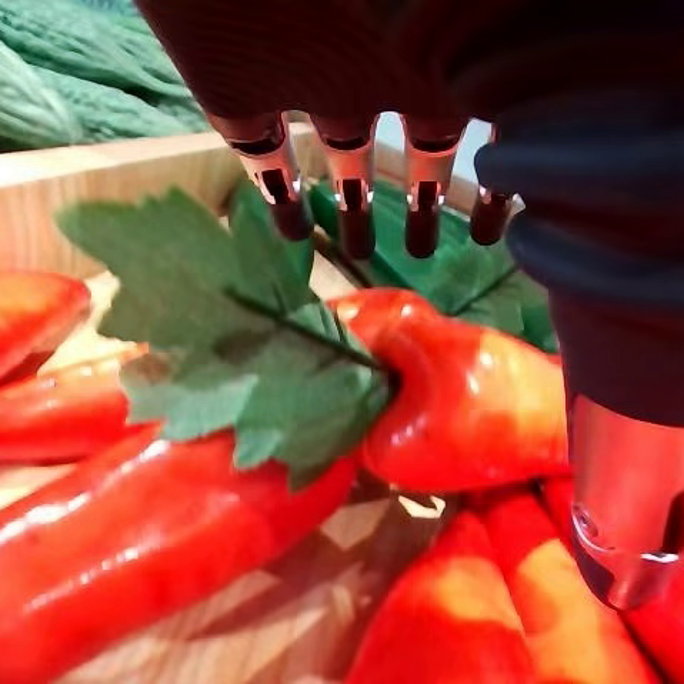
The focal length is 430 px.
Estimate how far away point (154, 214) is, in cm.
9.7
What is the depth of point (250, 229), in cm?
10.6
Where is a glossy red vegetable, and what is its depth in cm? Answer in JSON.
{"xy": [154, 523], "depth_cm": 10.8}
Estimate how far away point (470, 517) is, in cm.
15.2
